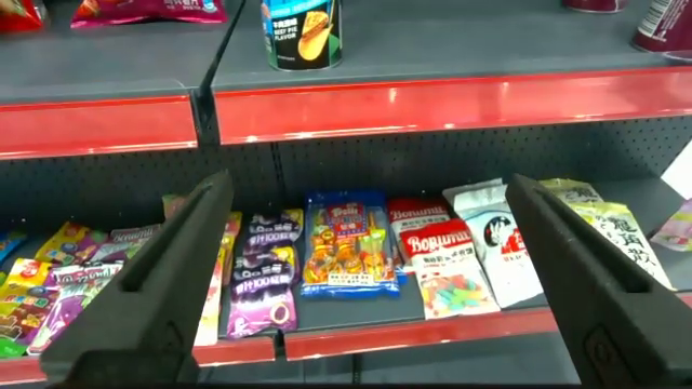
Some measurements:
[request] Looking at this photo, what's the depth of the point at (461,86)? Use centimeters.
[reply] Its depth is about 28.4 cm.
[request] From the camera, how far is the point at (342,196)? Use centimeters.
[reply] The depth is 72.1 cm.
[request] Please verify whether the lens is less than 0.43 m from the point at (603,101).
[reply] yes
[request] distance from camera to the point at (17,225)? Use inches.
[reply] Its depth is about 28.8 in.
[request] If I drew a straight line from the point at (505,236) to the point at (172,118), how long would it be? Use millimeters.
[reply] I get 572 mm.
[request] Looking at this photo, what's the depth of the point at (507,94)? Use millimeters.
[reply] The point at (507,94) sits about 289 mm away.
